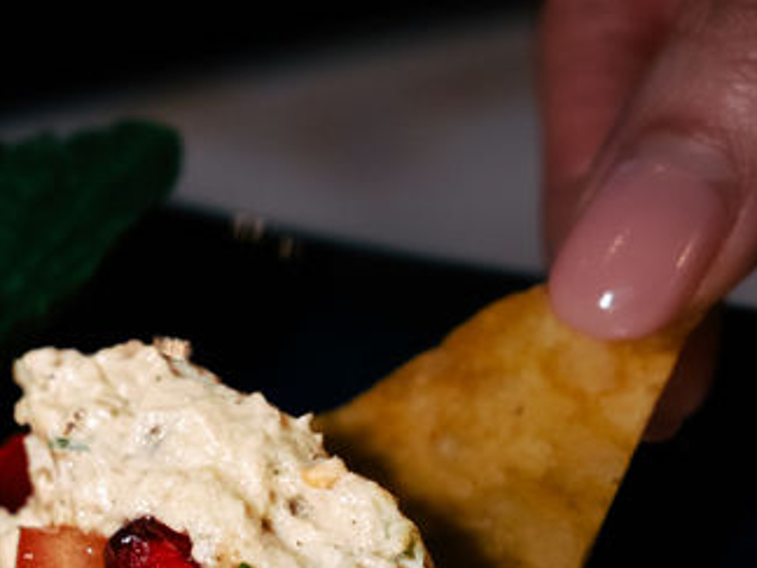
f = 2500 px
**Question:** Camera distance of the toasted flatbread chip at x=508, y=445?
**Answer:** 19.2 centimetres

